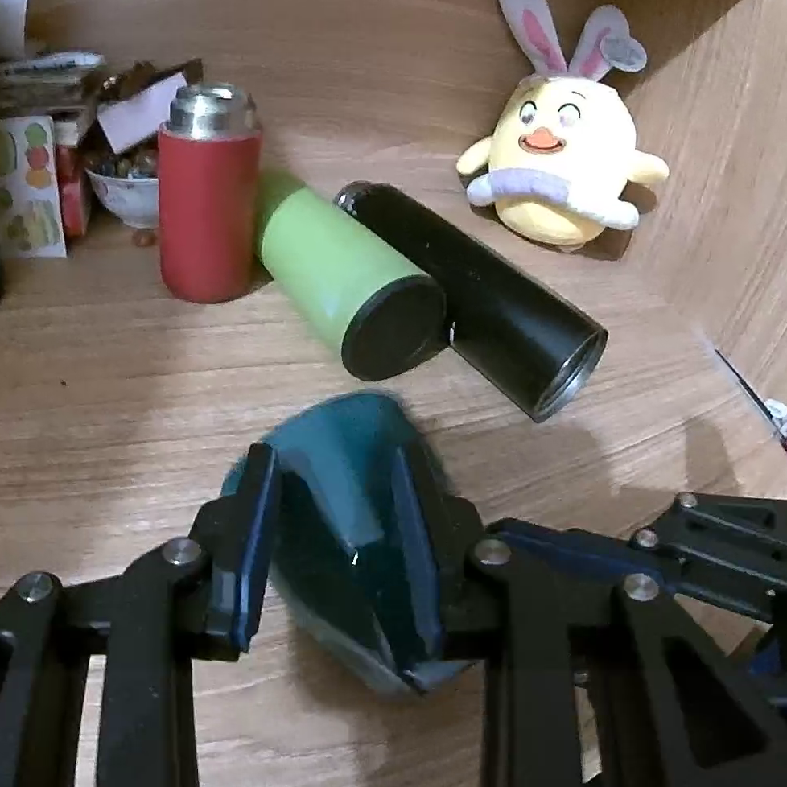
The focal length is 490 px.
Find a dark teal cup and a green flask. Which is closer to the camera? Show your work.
Dark teal cup: at (348, 522), depth ≈ 12.8 cm
Green flask: at (348, 281), depth ≈ 24.7 cm
Compare the depths: 12.8 < 24.7
Closer: dark teal cup
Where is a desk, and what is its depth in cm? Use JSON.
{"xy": [34, 458], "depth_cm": 19.1}
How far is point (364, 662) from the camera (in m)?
0.120
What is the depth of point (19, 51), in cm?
23.8
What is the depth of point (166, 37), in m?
0.351
